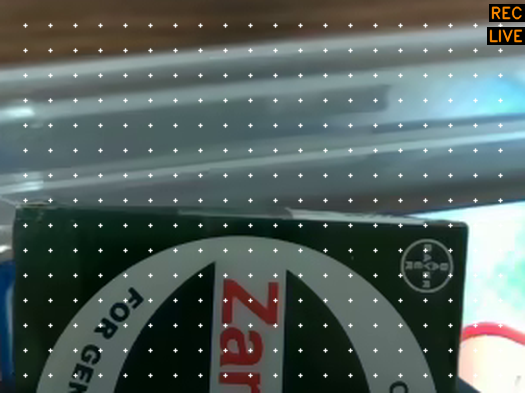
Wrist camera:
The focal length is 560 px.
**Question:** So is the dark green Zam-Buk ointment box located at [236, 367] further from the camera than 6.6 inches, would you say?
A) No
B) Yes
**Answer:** A) No

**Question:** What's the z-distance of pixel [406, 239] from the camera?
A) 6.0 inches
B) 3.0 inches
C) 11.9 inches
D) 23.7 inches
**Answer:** B) 3.0 inches

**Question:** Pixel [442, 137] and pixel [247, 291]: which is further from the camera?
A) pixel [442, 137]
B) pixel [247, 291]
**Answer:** A) pixel [442, 137]

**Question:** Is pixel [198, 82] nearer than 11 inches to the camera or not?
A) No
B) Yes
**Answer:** B) Yes

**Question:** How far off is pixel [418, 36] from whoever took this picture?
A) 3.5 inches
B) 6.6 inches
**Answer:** B) 6.6 inches

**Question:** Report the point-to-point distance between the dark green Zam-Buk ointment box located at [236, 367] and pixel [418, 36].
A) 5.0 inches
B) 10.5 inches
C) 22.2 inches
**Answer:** A) 5.0 inches

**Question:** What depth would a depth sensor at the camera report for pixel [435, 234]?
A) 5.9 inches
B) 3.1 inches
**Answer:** B) 3.1 inches

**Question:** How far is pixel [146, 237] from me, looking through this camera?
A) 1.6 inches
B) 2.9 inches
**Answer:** B) 2.9 inches

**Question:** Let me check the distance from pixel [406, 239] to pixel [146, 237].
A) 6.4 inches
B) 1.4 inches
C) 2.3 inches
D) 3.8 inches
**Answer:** B) 1.4 inches

